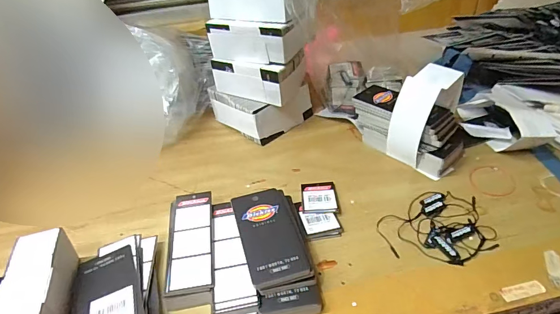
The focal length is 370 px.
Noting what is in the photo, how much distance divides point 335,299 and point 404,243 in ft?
0.303

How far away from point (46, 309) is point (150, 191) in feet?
0.594

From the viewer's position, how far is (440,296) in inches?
12.33

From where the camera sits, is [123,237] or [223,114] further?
[223,114]

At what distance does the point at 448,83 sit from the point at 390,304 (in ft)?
0.811

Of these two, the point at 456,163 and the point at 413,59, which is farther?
the point at 413,59

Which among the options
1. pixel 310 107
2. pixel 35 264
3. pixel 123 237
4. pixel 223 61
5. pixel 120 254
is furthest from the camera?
pixel 310 107

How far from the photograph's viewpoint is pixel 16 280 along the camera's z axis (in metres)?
0.303

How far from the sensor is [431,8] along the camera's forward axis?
33.57 inches

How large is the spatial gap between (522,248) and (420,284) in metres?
0.108

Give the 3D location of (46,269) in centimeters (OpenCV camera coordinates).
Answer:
(-19.2, 9.3, 30.6)

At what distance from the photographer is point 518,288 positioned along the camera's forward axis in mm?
316

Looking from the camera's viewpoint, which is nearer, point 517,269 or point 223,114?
point 517,269

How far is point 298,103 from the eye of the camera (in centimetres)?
54.1

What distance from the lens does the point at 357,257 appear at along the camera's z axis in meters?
0.351

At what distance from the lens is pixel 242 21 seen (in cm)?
46.9

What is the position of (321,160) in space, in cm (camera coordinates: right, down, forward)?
(5.2, 0.4, 47.3)

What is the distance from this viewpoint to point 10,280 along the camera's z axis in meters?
0.303

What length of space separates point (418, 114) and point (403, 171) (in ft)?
0.233

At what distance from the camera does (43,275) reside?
0.301m

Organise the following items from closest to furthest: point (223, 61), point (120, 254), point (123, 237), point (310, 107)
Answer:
point (120, 254), point (123, 237), point (223, 61), point (310, 107)

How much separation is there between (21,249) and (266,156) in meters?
0.277

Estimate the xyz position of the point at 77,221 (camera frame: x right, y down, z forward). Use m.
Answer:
(-0.227, 0.072, 0.419)
